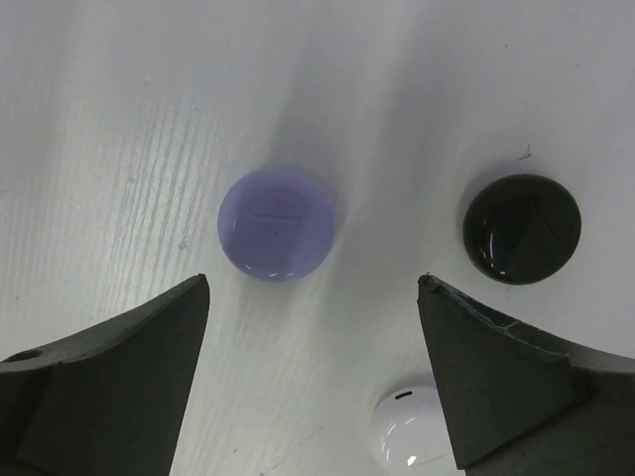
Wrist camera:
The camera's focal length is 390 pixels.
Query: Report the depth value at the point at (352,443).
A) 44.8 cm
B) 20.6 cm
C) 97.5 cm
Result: B)
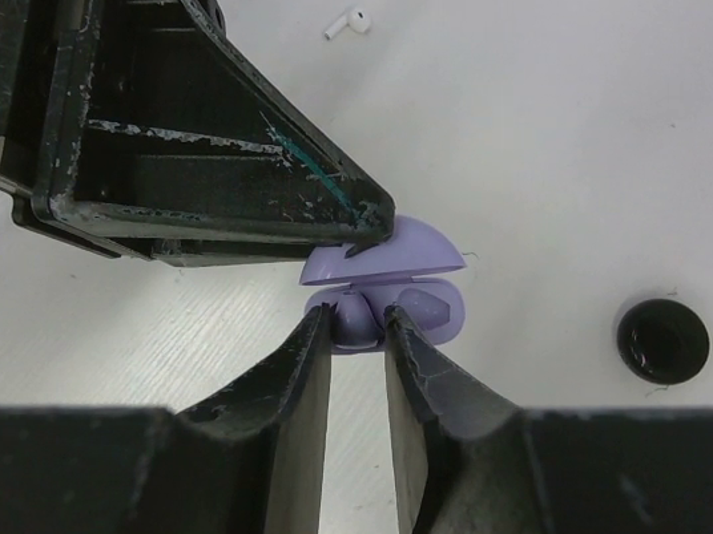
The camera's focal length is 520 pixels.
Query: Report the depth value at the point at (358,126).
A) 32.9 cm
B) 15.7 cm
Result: A)
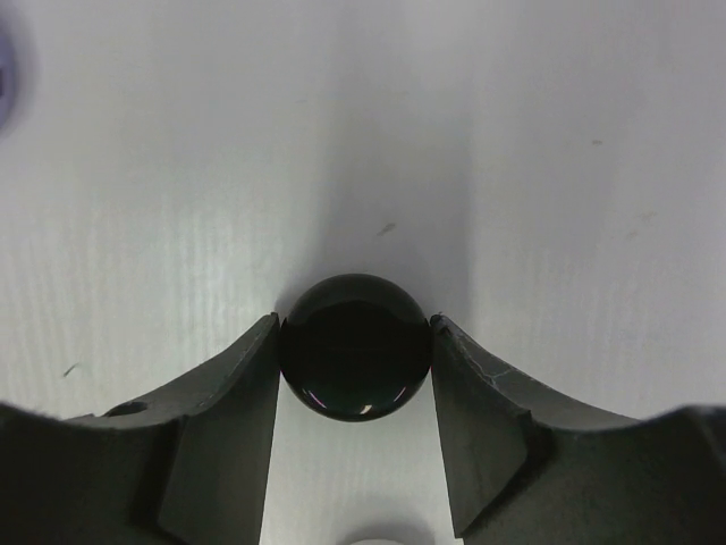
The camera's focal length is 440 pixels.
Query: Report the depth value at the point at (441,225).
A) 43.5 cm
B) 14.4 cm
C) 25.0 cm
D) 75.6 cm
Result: B)
